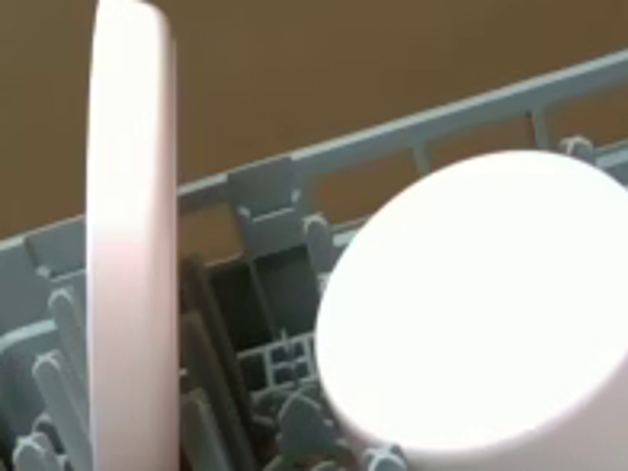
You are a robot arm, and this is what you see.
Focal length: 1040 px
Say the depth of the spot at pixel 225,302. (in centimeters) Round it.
47 centimeters
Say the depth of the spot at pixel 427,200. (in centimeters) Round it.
31 centimeters
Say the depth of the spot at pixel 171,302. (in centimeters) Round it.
27 centimeters
